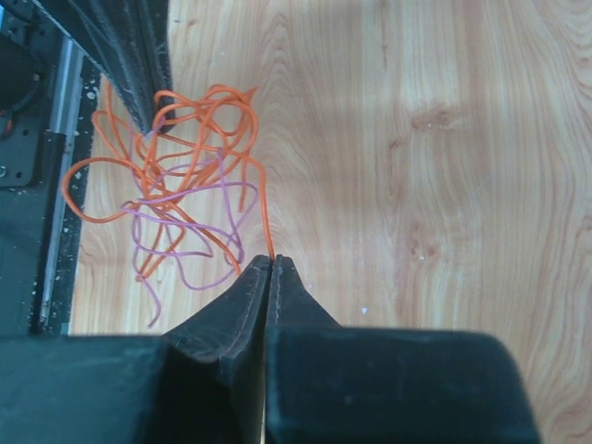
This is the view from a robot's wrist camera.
The distance between the lens and the surface at (314, 272) is 10.9 in.
The surface at (289, 43) is at a depth of 12.3 in.
Comparing the surface at (98, 62) and the surface at (290, 215), the more distant object is the surface at (290, 215).
